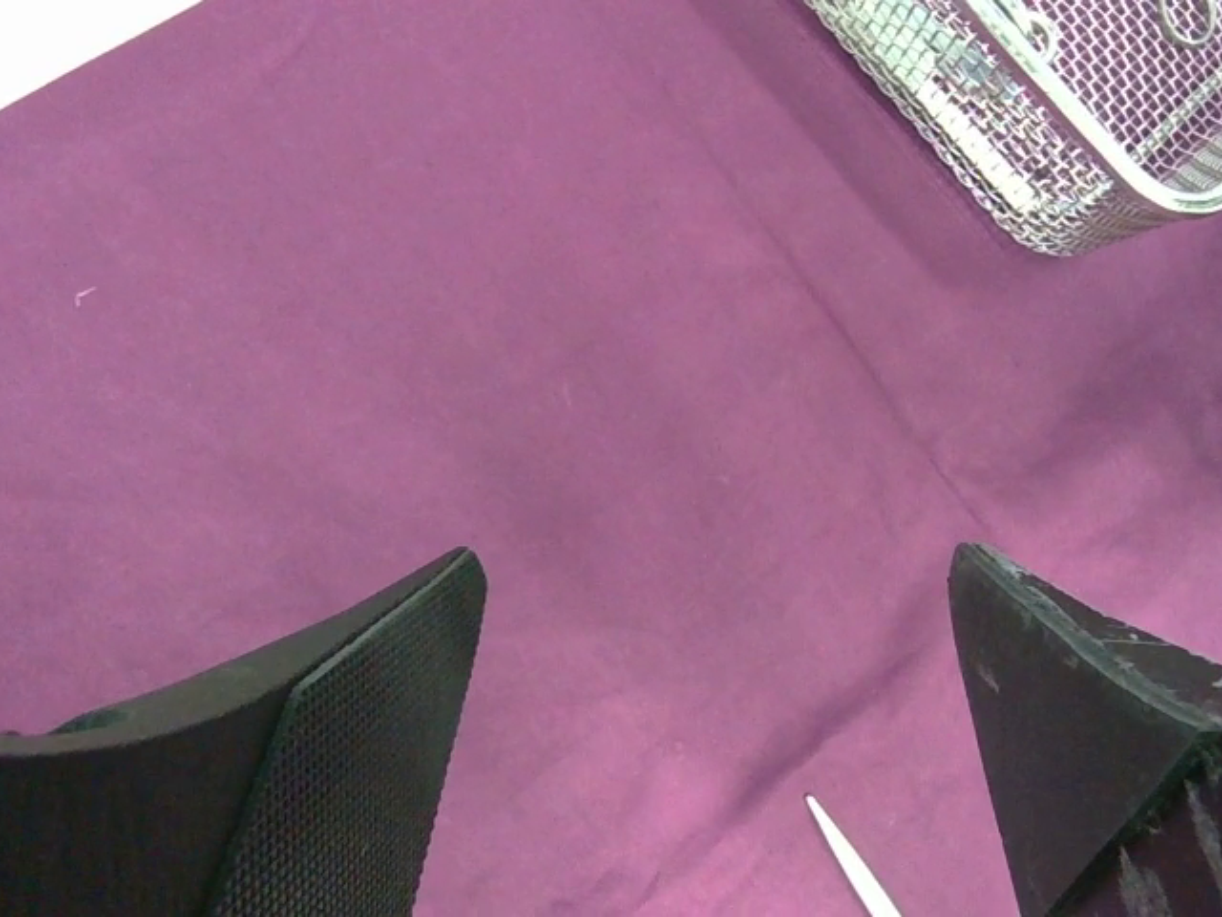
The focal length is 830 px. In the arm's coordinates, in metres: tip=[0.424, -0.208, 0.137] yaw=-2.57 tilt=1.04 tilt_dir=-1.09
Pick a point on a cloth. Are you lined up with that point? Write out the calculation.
Cloth: at (390, 281)
Spot straight below the gripper: (659, 579)
Offset right in the image: about -0.086 m
Offset up in the image: about 0.091 m
Image right, in the arm's axes = (cos(yaw), sin(yaw)) = (cos(-2.57), sin(-2.57)) = (-0.841, -0.541)
Image up, in the arm's axes = (-sin(yaw), cos(yaw)) = (0.541, -0.841)
Move = offset right * image right + offset up * image up = -0.086 * (-0.841, -0.541) + 0.091 * (0.541, -0.841) = (0.122, -0.030) m
New position = tip + move = (0.424, -0.208) + (0.122, -0.030) = (0.546, -0.238) m
Length of the move = sqrt(0.122^2 + (-0.030)^2) = 0.126 m
Lined up (within 0.02 m)? 0.126 >= 0.02, so no
